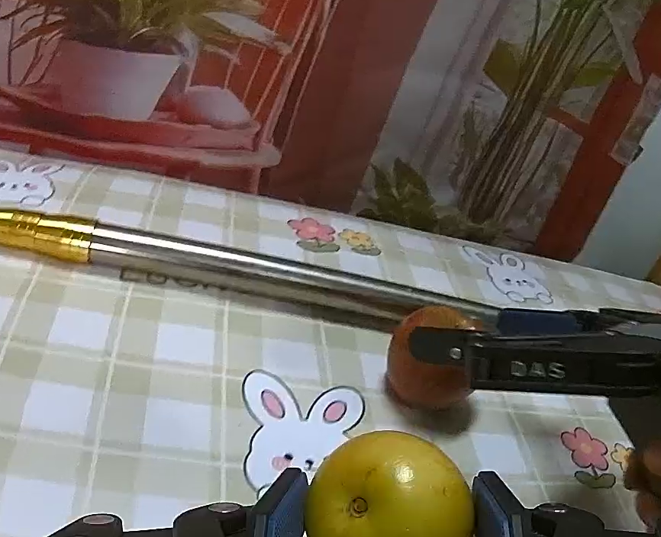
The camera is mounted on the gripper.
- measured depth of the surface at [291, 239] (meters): 0.473
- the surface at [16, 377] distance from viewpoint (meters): 0.273
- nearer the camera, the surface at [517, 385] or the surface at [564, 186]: surface at [517, 385]
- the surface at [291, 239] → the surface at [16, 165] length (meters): 0.260
